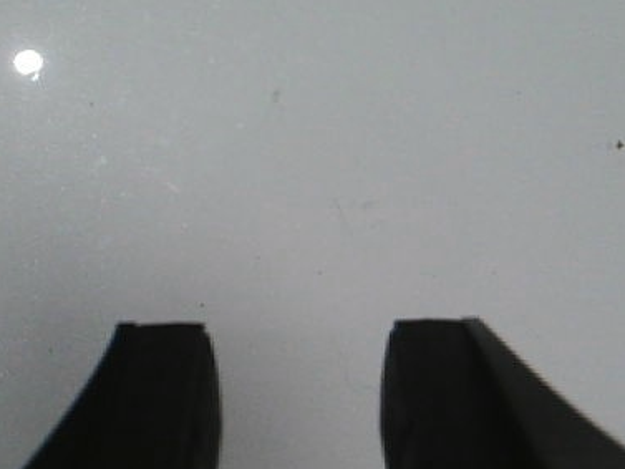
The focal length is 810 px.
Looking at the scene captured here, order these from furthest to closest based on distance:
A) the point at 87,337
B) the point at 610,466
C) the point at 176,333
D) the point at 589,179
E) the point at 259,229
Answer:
the point at 589,179 > the point at 259,229 > the point at 87,337 > the point at 176,333 > the point at 610,466

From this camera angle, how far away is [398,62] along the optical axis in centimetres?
36.0

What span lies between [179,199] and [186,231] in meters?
0.014

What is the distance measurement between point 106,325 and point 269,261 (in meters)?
0.066

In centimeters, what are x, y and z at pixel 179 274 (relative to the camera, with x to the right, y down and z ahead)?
(-5.1, 1.5, 31.5)

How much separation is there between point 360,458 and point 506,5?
214mm

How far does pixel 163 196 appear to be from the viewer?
325 mm

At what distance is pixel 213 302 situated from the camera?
31.3 centimetres

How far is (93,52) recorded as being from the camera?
1.128 ft

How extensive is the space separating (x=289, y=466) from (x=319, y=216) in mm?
95

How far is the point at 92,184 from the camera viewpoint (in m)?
0.323

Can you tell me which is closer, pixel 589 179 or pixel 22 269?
pixel 22 269

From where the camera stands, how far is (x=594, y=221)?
34.4cm

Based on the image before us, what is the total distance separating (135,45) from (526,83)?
17.4 centimetres

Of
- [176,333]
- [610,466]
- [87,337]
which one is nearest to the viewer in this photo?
[610,466]

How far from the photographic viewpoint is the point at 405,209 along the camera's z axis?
1.102 feet

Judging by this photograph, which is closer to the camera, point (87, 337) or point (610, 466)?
point (610, 466)

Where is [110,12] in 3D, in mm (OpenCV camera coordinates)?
(-89, -98, 352)

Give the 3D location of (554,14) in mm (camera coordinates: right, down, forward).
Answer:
(113, -103, 380)

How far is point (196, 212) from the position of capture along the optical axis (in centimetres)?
32.4

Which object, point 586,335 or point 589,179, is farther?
point 589,179

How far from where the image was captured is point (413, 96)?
35.5 cm

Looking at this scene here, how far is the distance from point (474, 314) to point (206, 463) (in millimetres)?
238
